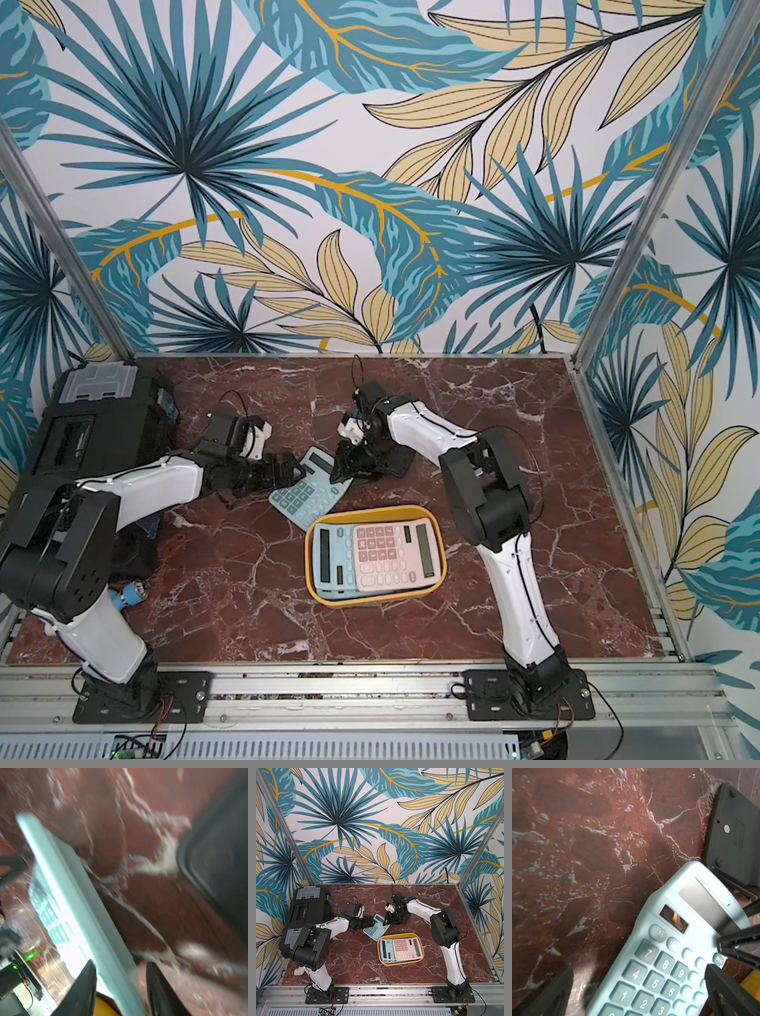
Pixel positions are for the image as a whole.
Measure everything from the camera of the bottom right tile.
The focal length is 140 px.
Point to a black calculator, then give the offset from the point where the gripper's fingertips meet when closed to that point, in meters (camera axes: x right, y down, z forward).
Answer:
[737,833], offset (0.130, -0.122, 0.083)

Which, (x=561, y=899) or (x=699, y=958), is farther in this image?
(x=699, y=958)

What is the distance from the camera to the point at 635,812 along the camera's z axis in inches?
5.06

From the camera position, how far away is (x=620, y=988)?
0.338ft

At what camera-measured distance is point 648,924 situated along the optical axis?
10.8 cm

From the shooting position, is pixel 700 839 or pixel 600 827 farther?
pixel 700 839

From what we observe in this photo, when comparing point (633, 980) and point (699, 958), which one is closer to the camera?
point (633, 980)

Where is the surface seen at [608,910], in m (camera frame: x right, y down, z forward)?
(-0.023, 0.015, 0.118)

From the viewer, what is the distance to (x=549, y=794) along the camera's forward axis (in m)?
0.097

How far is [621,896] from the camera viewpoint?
0.405 feet

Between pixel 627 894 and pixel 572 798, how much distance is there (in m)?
0.081

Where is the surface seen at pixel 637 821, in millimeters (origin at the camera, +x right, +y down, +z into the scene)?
(2, -62, 130)

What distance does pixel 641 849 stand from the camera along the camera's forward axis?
5.20 inches

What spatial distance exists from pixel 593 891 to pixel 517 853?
0.053m

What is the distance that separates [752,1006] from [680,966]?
6.7cm

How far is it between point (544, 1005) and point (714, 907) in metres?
0.135

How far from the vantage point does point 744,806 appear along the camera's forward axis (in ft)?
0.608

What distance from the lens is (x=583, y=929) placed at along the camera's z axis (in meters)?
0.109
